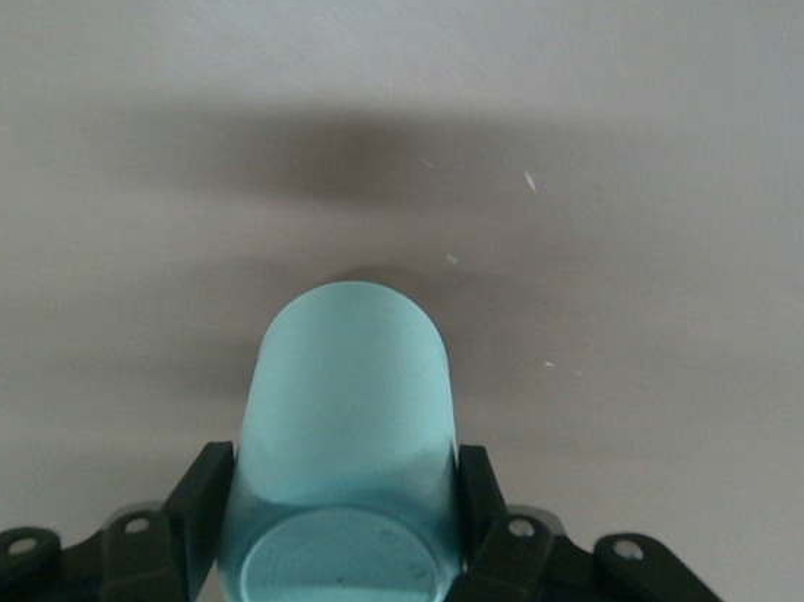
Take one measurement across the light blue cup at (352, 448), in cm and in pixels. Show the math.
Actual span ~ 5.4 cm
Endpoints: (240, 448), (453, 448)
Span in the image = 453 - 240 = 213 px
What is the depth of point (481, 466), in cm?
14.0
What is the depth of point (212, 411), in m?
0.238
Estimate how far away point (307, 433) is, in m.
0.135
